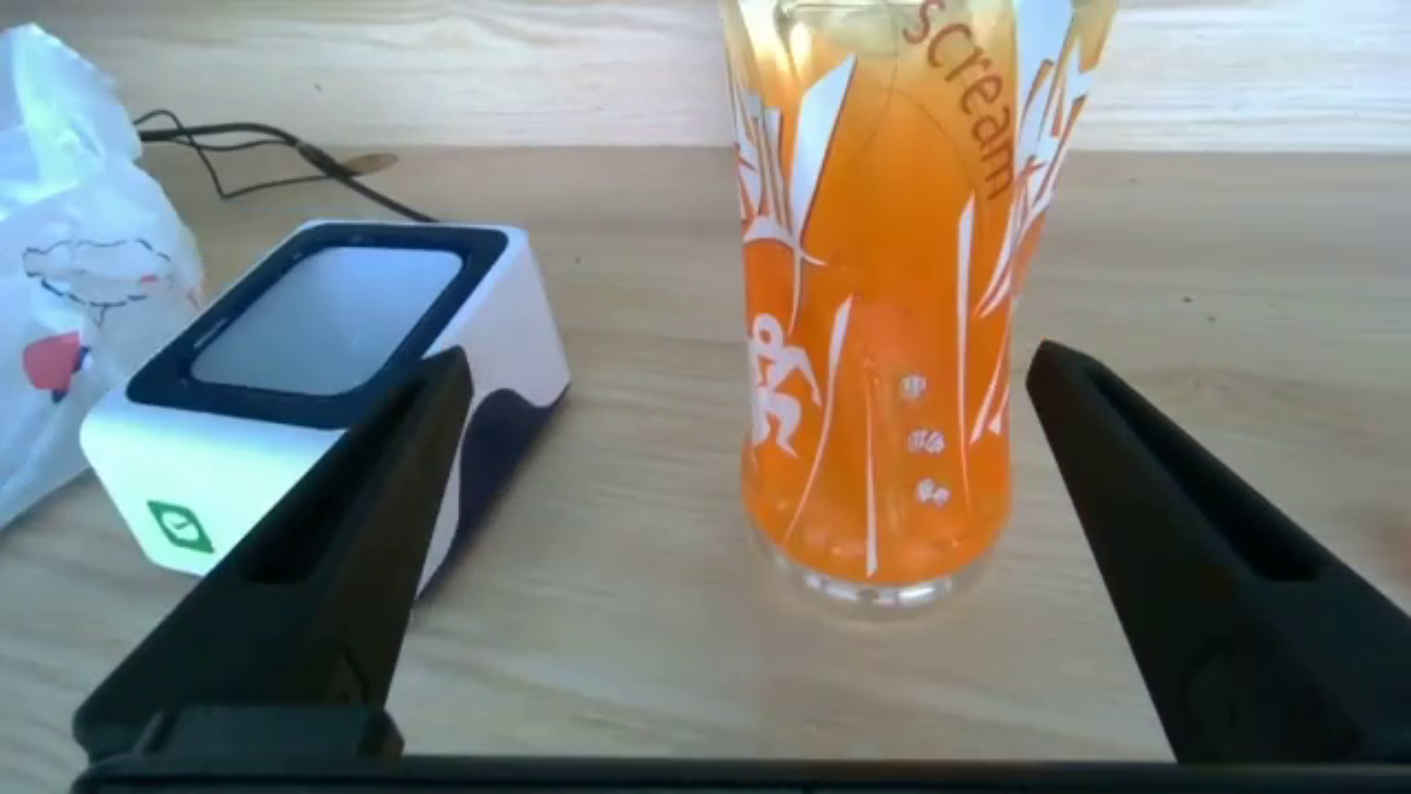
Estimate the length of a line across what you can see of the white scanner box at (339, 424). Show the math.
Actual size ~ 14.5 cm
Endpoints: (176, 568), (533, 256)
Apparent size = sqrt((533 - 176)**2 + (568 - 256)**2) = 474 px
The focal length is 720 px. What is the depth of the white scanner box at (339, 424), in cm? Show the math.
Distance = focal length * actual size / apparent size = 720 * 14.5 / 474 = 22.0 cm
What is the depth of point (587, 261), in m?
0.386
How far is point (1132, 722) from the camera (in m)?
0.169
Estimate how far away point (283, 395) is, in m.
0.198
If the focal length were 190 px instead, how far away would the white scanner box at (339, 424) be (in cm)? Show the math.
Distance = focal length * actual size / apparent size = 190 * 14.5 / 474 = 5.8 cm
